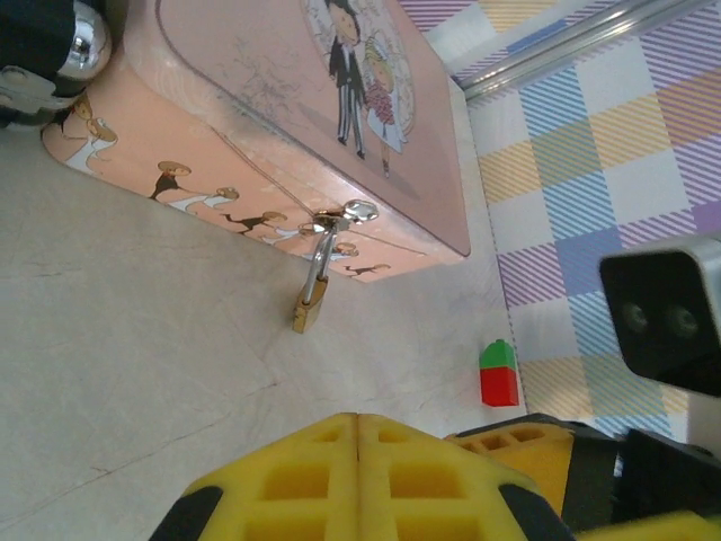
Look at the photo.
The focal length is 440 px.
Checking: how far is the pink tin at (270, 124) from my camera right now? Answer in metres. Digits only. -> 0.165
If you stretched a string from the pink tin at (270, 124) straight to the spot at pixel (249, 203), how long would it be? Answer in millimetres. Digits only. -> 60
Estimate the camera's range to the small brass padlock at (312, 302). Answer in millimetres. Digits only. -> 256
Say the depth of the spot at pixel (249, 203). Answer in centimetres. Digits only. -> 21.7
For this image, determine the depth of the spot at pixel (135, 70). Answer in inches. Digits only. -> 5.4
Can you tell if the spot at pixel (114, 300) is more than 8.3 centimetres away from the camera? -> Yes
